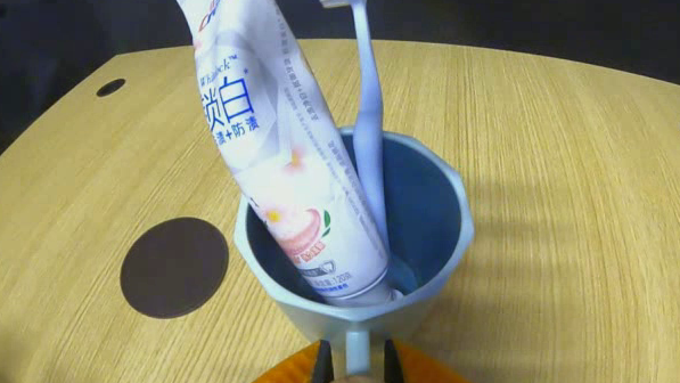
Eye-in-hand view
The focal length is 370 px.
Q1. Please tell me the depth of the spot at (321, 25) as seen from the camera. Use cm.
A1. 44.5

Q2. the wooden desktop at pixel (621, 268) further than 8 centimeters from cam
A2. Yes.

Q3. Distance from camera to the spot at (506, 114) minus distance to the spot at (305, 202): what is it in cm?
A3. 18.7

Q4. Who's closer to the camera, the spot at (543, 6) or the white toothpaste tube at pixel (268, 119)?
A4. white toothpaste tube at pixel (268, 119)

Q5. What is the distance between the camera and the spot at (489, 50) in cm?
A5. 38.7

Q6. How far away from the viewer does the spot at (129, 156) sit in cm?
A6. 32.8

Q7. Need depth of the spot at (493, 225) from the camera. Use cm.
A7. 22.8

